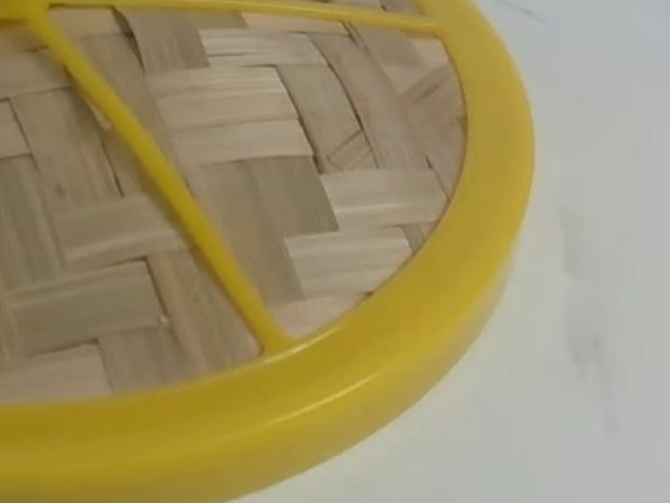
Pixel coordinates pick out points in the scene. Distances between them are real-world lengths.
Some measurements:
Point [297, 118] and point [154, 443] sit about 3.4 inches from each other.
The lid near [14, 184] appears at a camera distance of 11.6 inches.
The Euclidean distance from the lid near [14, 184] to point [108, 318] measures 1.5 inches.
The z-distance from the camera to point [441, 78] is 13.5 inches.
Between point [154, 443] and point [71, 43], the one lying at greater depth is point [71, 43].
